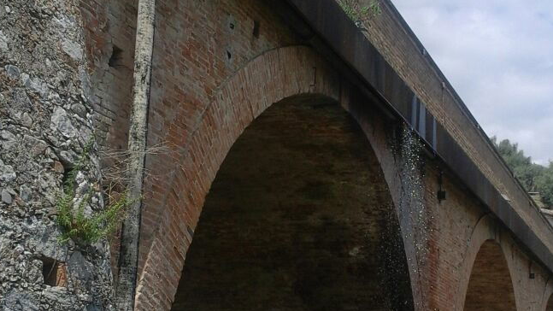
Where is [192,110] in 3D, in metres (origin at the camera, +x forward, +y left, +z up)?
(5.05, 0.48, 0.26)

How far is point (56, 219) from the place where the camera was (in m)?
3.05

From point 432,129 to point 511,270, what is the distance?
18.8 ft

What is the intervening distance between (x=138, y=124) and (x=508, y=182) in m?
12.9

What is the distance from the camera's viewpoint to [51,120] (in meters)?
3.13

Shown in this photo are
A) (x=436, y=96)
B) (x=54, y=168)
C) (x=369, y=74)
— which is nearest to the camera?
(x=54, y=168)

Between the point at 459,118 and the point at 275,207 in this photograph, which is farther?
the point at 459,118

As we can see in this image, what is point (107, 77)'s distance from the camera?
4349 millimetres

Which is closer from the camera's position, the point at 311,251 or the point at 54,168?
the point at 54,168

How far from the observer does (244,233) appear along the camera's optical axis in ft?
31.7

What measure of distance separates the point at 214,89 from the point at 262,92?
71cm

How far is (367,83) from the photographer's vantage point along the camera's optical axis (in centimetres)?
767

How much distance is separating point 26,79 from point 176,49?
1970 mm

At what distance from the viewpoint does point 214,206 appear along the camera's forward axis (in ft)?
31.4

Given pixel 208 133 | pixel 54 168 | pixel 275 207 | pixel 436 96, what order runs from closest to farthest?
pixel 54 168
pixel 208 133
pixel 275 207
pixel 436 96

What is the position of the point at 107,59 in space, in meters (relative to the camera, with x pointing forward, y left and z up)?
(4.34, 0.84, 0.47)

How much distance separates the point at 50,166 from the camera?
308 cm

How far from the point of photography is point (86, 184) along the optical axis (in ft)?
10.6

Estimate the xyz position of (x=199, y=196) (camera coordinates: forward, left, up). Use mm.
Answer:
(5038, 441, -238)

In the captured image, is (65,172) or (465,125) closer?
(65,172)

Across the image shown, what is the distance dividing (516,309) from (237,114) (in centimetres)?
1072

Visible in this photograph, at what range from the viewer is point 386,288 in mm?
9403

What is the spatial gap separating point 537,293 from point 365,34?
10070 mm
